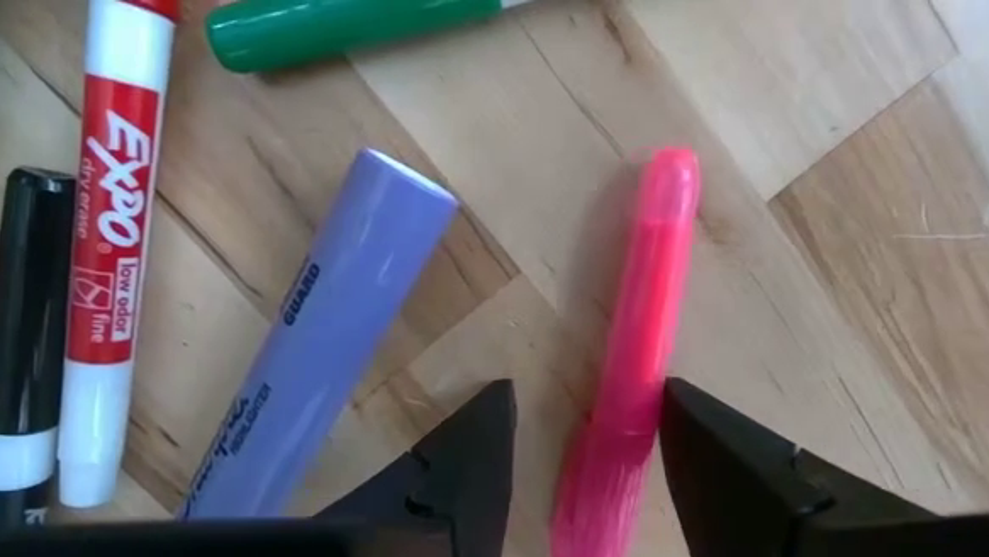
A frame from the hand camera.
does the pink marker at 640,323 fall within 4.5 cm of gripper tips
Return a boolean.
true
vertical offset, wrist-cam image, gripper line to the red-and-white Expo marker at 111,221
up 4 cm
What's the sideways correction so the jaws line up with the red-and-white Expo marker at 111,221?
left 8 cm
